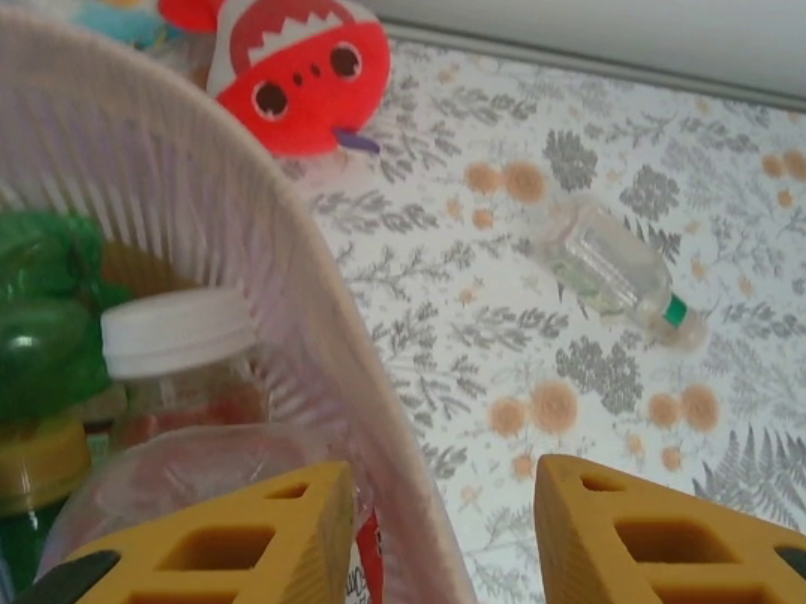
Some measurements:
### Compared with the red fish plush, which side edge of the frame is the bottle @ (594,255) farther from, left or right?
left

### In a top-to-bottom list of what's in the photo, would the red fish plush be placed ahead of the bottle @ (594,255)?
yes

### Numbering the items starting from the image's left edge, which gets number 1, the bottle @ (594,255) or the red fish plush?
the red fish plush

